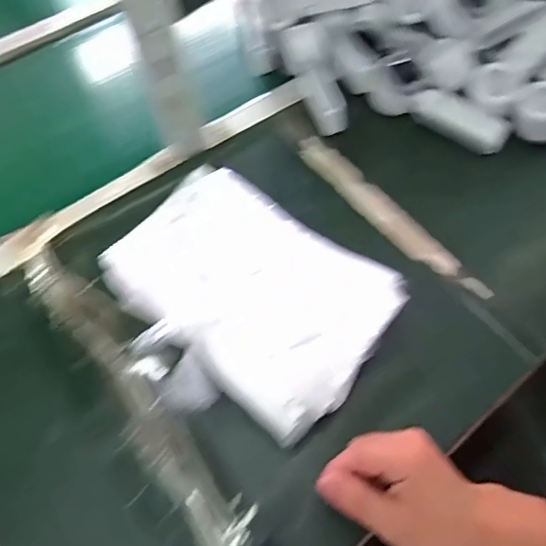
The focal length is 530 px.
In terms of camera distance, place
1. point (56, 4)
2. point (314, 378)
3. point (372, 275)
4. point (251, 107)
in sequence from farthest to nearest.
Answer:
point (56, 4) → point (251, 107) → point (372, 275) → point (314, 378)

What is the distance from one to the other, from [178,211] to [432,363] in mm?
290

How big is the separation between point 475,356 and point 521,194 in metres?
0.222

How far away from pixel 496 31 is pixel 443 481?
1.734ft

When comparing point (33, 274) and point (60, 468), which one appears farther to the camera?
point (33, 274)

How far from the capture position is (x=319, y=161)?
605mm

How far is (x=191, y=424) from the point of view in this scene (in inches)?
19.02

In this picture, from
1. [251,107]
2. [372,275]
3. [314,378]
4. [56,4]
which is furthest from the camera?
[56,4]

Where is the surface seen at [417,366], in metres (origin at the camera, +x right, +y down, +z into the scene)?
(0.146, 0.091, 0.531)

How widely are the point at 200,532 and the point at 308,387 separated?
13.9 cm

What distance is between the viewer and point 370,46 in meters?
0.630

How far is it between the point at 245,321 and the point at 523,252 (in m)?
0.331

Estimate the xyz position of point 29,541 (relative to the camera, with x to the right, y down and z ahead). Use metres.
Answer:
(-0.196, 0.215, 0.475)

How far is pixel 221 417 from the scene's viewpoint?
19.24 inches

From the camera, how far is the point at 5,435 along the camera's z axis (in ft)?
1.613

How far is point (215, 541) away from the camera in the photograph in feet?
1.449

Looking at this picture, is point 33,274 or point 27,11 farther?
point 27,11

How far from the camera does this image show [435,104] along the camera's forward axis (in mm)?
608

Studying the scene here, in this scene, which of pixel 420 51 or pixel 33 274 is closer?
pixel 33 274

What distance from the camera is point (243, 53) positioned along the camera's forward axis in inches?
27.01

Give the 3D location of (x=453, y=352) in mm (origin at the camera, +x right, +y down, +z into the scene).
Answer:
(179, 75, 519)

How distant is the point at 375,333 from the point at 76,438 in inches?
11.33

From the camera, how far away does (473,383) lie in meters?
0.514
